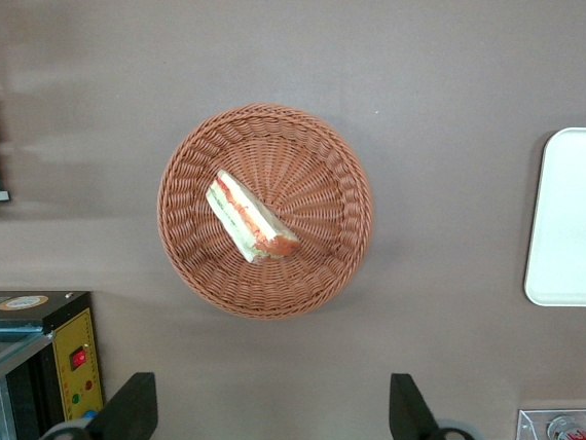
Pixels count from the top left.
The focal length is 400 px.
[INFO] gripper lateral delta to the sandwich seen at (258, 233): 44 millimetres to the left
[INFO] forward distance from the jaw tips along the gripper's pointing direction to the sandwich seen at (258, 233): 329 millimetres
